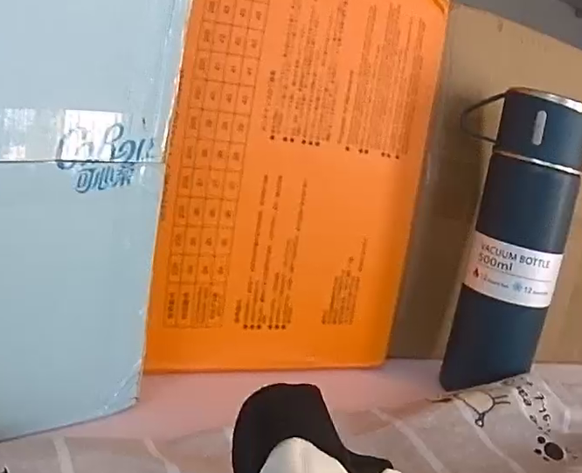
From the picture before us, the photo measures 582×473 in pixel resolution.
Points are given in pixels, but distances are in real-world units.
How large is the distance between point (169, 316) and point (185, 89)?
5.42 inches

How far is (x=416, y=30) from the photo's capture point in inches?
16.69

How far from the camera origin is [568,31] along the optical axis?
5.593 meters

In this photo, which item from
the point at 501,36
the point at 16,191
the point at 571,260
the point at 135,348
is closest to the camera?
the point at 16,191

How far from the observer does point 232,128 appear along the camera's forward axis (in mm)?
389

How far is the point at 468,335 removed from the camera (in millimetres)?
437

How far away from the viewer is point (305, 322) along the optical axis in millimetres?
436

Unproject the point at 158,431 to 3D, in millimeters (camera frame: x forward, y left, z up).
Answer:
(322, 69, -99)

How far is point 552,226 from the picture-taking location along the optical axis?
41.2 cm

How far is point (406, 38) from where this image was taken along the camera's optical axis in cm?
42.2

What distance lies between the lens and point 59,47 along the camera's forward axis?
26.6 cm

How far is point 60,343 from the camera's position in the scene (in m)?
0.299

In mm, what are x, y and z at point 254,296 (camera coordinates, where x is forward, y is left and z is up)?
(418, 23, -38)

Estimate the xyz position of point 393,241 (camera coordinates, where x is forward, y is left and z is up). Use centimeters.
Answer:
(45.0, -7.1, -0.3)

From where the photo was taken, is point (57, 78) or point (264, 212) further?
point (264, 212)

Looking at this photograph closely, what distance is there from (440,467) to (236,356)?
158mm

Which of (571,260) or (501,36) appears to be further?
(571,260)

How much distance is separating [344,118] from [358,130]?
13mm

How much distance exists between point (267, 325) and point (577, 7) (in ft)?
20.429

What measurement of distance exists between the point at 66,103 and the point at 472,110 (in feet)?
0.940

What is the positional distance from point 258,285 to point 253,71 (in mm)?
135

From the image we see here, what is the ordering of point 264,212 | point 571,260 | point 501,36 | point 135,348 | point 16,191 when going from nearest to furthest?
point 16,191 < point 135,348 < point 264,212 < point 501,36 < point 571,260
